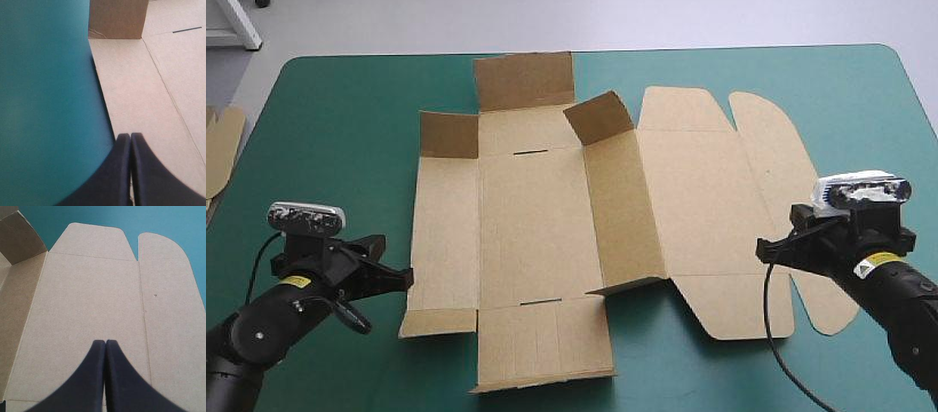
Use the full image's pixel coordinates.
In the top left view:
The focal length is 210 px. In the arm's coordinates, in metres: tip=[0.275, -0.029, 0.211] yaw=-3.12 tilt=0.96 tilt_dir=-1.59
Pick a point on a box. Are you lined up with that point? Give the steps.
Box: pixel (186, 86)
Spot straight below the gripper: (126, 188)
Gap right in the picture ≈ 0.086 m
Gap up in the picture ≈ 0.128 m
Picture right, in the arm's axes = (cos(yaw), sin(yaw)) = (cos(-3.12), sin(-3.12)) = (-1.000, -0.022)
Picture up, in the arm's axes = (-sin(yaw), cos(yaw)) = (0.022, -1.000)
Move = gap right · picture right + gap up · picture up = 0.086 · (-1.000, -0.022) + 0.128 · (0.022, -1.000) = (-0.083, -0.130) m
Goal = tip + move = (0.275, -0.029) + (-0.083, -0.130) = (0.192, -0.159) m
Distance to move = √((-0.083)² + (-0.130)²) = 0.154 m
Lined up (within 0.02 m)? 0.154 ≥ 0.02, so no
